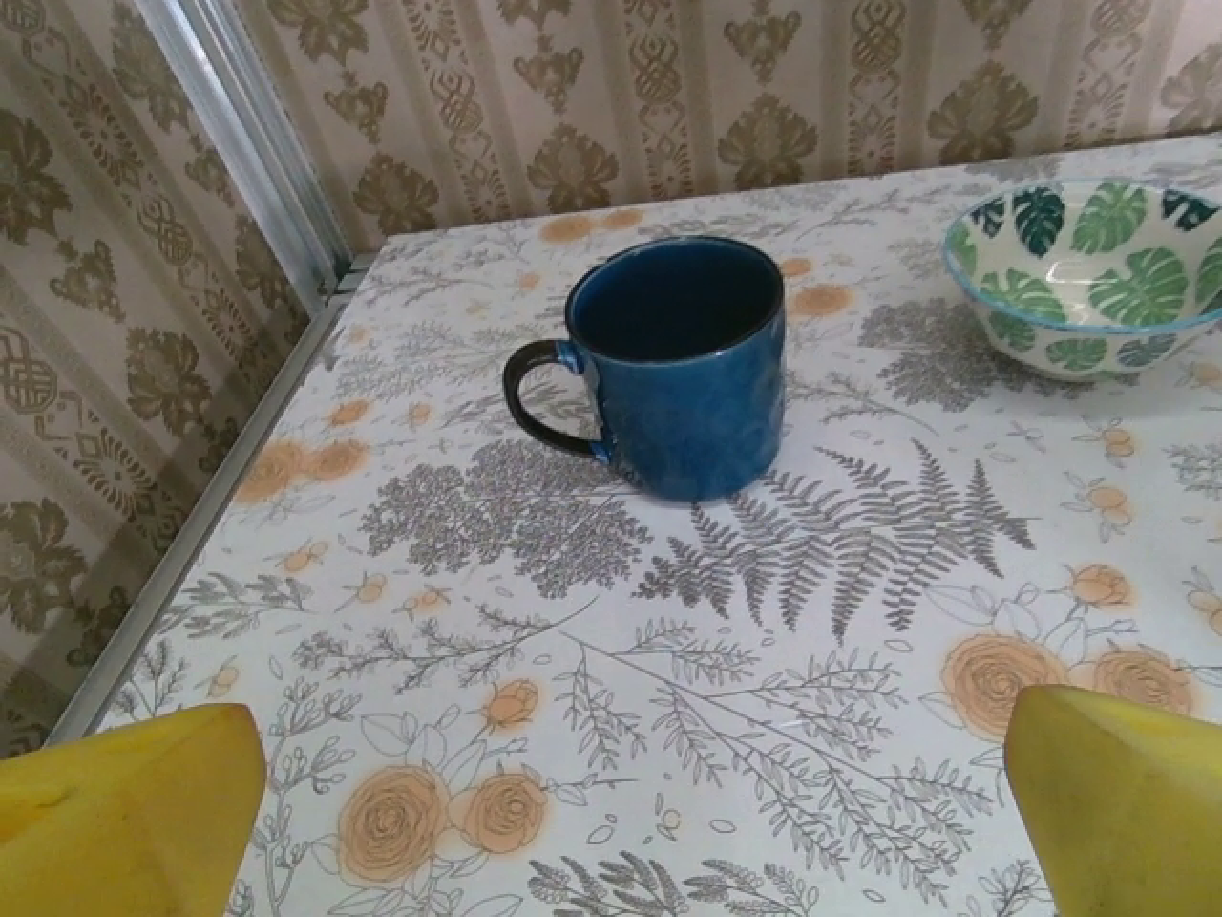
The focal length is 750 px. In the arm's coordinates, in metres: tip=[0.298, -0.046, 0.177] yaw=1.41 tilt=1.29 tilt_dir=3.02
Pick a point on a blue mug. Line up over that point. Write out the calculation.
Blue mug: at (678, 363)
Going straight down, the gripper lands: below the picture
Gap right in the picture ~ 0.010 m
Gap up in the picture ~ 0.174 m
Picture right, in the arm's axes = (cos(yaw), sin(yaw)) = (cos(1.41), sin(1.41)) = (0.160, 0.987)
Picture up, in the arm's axes = (-sin(yaw), cos(yaw)) = (-0.987, 0.160)
Move = gap right * picture right + gap up * picture up = 0.010 * (0.160, 0.987) + 0.174 * (-0.987, 0.160) = (-0.170, 0.038) m
Goal = tip + move = (0.298, -0.046) + (-0.170, 0.038) = (0.128, -0.008) m
Length of the move = sqrt((-0.170)**2 + 0.038**2) = 0.174 m
Already lined up (within 0.02 m)? 0.174 >= 0.02, so no
